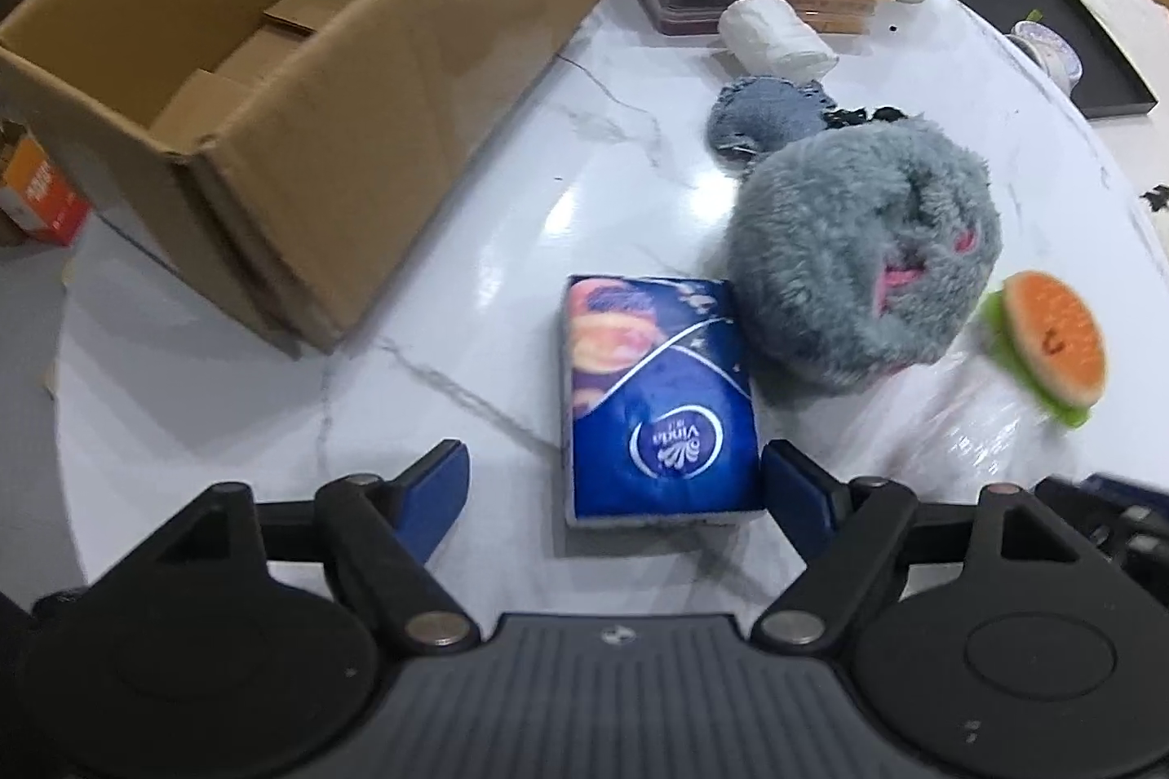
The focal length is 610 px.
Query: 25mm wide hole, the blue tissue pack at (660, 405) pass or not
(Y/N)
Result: N
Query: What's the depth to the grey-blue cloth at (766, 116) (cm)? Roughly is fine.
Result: 23cm
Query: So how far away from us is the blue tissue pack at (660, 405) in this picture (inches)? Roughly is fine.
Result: 6in
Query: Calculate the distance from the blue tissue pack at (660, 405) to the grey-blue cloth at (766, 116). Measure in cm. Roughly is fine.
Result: 14cm
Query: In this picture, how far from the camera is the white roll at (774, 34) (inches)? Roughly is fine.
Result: 9in
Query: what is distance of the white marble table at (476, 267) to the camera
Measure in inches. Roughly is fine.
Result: 8in
